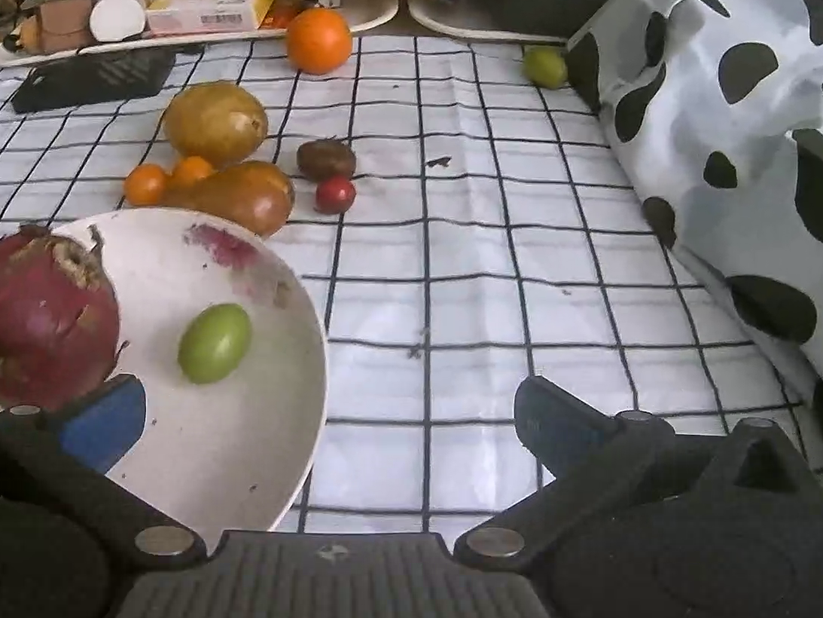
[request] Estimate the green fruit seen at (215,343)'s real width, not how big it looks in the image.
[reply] Just about 37 millimeters.
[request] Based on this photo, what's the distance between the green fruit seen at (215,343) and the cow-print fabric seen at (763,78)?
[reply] I get 358 millimeters.
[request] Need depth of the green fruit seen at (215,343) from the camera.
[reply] Looks like 228 millimeters.
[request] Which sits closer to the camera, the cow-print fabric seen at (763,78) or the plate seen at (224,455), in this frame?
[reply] The plate is closer to the camera.
